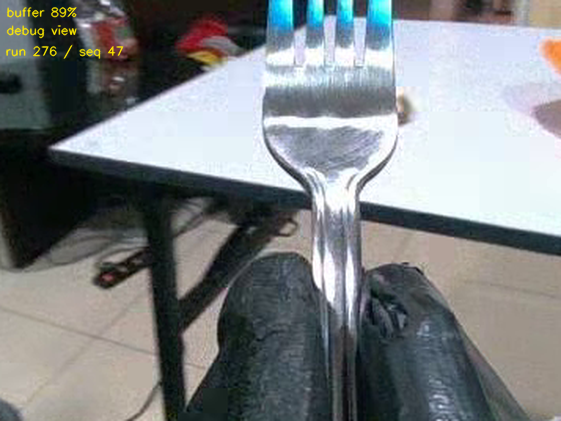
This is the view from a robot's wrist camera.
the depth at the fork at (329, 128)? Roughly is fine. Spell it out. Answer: Twelve centimetres.
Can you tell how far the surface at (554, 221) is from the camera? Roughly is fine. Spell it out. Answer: Forty-one centimetres.
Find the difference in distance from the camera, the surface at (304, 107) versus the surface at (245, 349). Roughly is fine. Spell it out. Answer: Five centimetres.
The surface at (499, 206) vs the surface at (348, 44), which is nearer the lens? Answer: The surface at (348, 44).
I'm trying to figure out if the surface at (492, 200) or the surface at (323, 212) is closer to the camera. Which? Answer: The surface at (323, 212).
